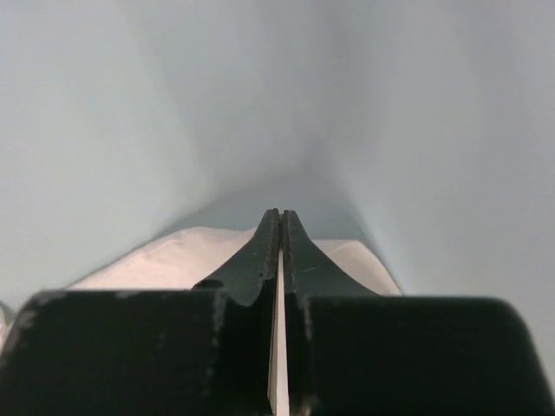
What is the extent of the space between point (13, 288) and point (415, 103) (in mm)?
354

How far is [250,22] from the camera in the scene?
7.36 inches

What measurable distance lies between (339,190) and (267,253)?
9.3 centimetres

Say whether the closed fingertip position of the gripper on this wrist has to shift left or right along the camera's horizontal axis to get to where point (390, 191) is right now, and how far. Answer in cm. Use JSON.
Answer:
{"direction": "right", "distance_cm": 6.0}

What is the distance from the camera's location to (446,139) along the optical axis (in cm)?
16.9

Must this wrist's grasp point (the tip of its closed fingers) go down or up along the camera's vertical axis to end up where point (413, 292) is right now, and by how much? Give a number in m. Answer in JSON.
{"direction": "down", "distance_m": 0.032}

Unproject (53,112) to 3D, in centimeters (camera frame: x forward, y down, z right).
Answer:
(24.4, -6.5, -16.1)

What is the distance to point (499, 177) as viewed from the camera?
0.543ft

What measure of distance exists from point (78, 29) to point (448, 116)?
0.23 metres

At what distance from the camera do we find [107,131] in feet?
0.76

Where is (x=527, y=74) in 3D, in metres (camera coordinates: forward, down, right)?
(0.154, -0.058, 0.111)

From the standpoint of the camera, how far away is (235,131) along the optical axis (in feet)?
0.67

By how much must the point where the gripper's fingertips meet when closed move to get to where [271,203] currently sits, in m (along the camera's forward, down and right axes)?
(0.056, -0.018, -0.004)

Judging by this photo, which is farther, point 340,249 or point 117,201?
point 117,201

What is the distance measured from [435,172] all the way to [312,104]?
0.07 m

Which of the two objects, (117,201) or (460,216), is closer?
(460,216)

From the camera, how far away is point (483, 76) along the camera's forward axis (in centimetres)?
15.9

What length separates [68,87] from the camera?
0.23 meters

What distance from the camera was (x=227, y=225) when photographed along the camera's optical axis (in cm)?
21.9

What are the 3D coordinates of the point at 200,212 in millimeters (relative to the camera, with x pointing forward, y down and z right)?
(223, 5, -52)

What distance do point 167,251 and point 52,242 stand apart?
0.11m

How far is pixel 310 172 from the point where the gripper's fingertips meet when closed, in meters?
0.06

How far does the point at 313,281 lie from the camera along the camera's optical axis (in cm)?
8.7

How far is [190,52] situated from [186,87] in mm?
20

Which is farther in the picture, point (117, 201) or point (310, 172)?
point (117, 201)
